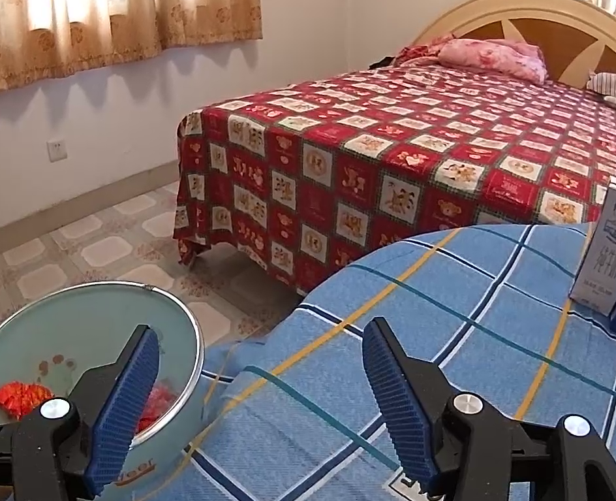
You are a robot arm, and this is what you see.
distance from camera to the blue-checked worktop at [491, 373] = 28.6 cm
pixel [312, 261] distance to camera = 96.5 cm
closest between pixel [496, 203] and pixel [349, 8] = Pixel [496, 203]
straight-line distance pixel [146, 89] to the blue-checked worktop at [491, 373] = 189.0 cm
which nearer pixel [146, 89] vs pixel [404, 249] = Pixel [404, 249]
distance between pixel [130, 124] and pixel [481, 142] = 156.8 cm
